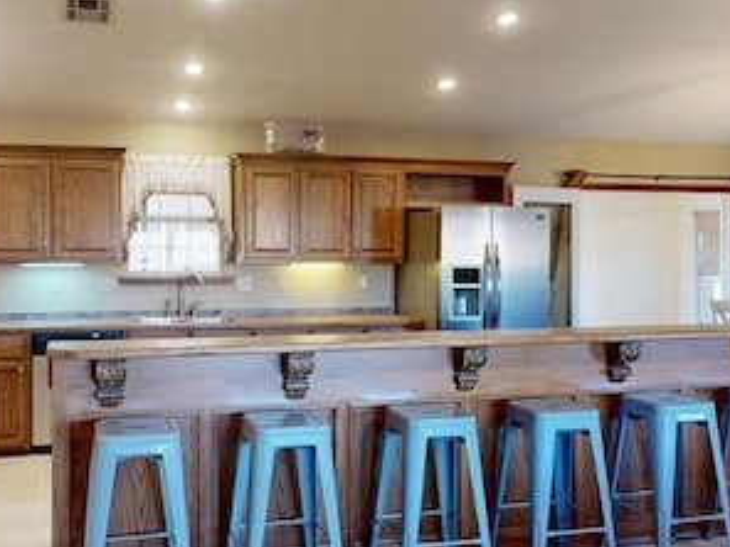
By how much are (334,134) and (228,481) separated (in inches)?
147

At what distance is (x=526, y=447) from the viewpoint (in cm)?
362

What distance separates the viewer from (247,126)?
20.2 ft

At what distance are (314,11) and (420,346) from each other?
7.09 feet

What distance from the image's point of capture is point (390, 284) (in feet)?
21.8

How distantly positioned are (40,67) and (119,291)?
1.81 m

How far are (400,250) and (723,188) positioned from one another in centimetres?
326

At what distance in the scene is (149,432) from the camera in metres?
2.79

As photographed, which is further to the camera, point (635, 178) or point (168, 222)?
point (635, 178)

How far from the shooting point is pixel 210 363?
3.18 m

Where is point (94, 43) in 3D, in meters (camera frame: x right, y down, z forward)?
(-1.63, -1.39, 4.58)

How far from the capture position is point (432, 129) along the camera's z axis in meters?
6.62

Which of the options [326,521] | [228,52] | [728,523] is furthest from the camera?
[228,52]

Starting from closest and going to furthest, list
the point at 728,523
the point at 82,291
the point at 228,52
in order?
the point at 728,523
the point at 228,52
the point at 82,291

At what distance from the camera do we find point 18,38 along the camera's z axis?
442 cm

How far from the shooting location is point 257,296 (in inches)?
246

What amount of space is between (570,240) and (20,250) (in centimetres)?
436

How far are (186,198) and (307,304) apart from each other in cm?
129

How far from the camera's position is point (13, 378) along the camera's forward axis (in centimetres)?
506

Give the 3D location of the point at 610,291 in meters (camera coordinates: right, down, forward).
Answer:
(2.29, 0.16, 7.84)

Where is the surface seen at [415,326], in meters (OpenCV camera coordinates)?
(0.37, 0.40, 6.20)

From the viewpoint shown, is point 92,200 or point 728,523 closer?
point 728,523

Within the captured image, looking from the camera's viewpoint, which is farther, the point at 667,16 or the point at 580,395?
the point at 667,16
